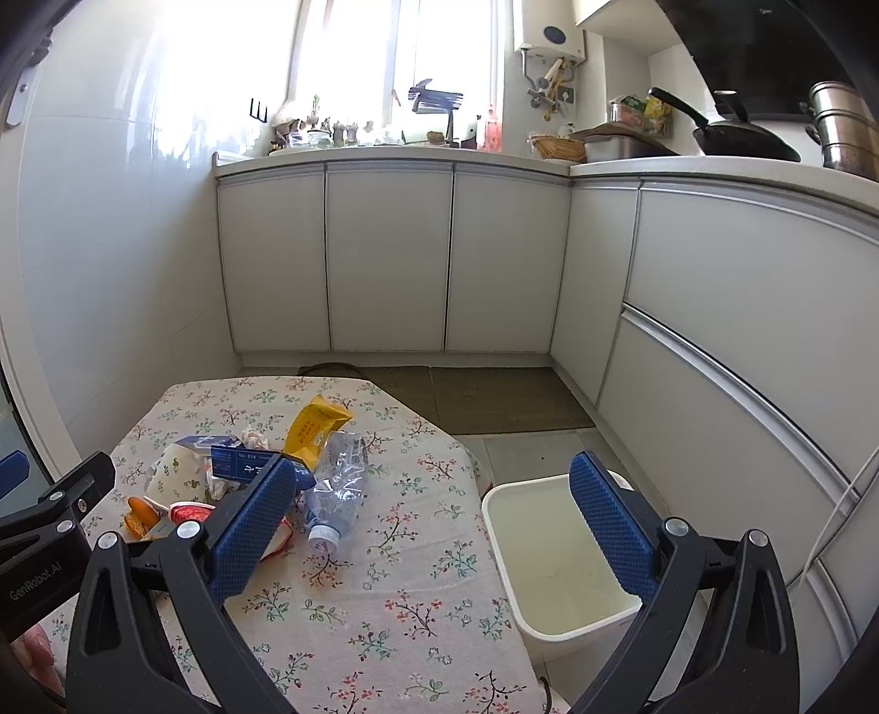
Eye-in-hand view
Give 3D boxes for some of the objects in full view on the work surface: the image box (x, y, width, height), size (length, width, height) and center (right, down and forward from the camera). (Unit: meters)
1. clear plastic bottle: [304, 432, 63, 123], [0.171, 0.063, 0.043], [-0.121, 0.159, 0.364] m

